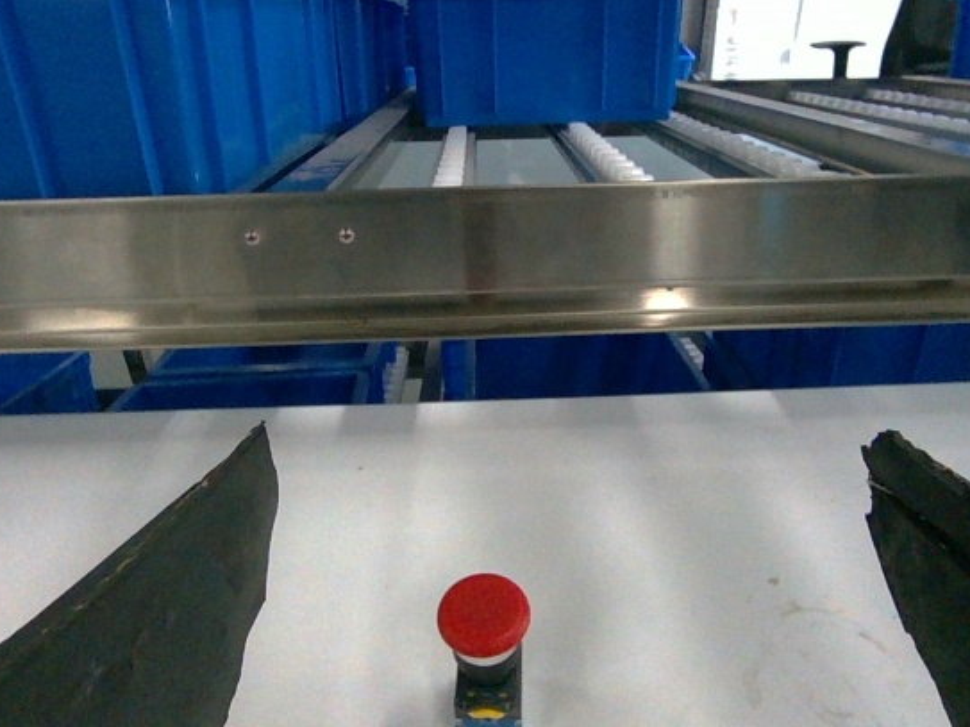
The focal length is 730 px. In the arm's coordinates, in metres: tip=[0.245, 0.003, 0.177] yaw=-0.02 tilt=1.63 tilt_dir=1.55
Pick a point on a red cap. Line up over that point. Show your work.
Red cap: pixel (485, 611)
Spot straight below the gripper: below the image
Gap right in the image ≈ -0.019 m
Gap up in the image ≈ 0.129 m
Image right, in the arm's axes = (cos(yaw), sin(yaw)) = (cos(-0.02), sin(-0.02)) = (1.000, -0.020)
Image up, in the arm's axes = (-sin(yaw), cos(yaw)) = (0.020, 1.000)
Move = gap right × image right + gap up × image up = -0.019 × (1.000, -0.020) + 0.129 × (0.020, 1.000) = (-0.016, 0.129) m
Target = tip + move = (0.245, 0.003) + (-0.016, 0.129) = (0.229, 0.132) m
Distance to move = √((-0.016)² + 0.129²) = 0.130 m
Lined up already (within 0.02 m)? 0.130 ≥ 0.02, so no
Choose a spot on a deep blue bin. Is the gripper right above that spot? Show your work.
Deep blue bin: pixel (108, 52)
Spot straight below the gripper: below the image
Gap right in the image ≈ -0.226 m
Gap up in the image ≈ 0.346 m
Image right, in the arm's axes = (cos(yaw), sin(yaw)) = (cos(-0.02), sin(-0.02)) = (1.000, -0.020)
Image up, in the arm's axes = (-sin(yaw), cos(yaw)) = (0.020, 1.000)
Move = gap right × image right + gap up × image up = -0.226 × (1.000, -0.020) + 0.346 × (0.020, 1.000) = (-0.219, 0.351) m
Target = tip + move = (0.245, 0.003) + (-0.219, 0.351) = (0.026, 0.354) m
Distance to move = √((-0.219)² + 0.351²) = 0.414 m
Lined up (within 0.02 m)? 0.414 ≥ 0.02, so no
